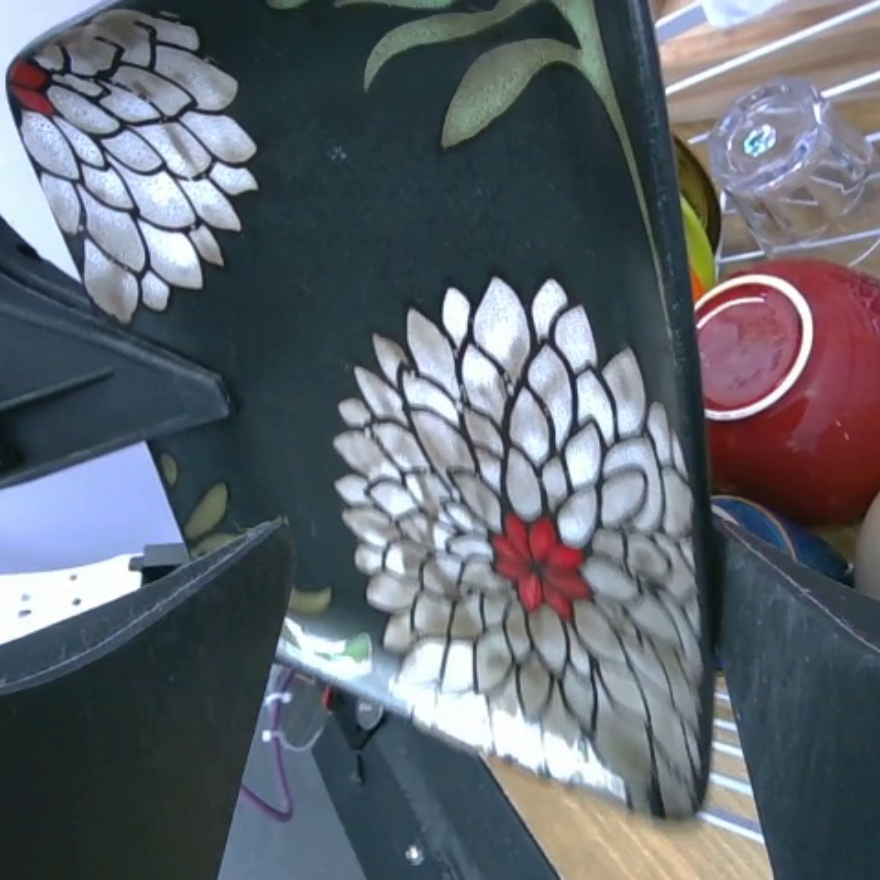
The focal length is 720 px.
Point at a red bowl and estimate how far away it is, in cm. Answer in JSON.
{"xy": [825, 374], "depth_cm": 25.4}
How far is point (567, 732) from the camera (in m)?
0.18
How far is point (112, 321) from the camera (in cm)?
22.3
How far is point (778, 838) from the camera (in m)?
0.10
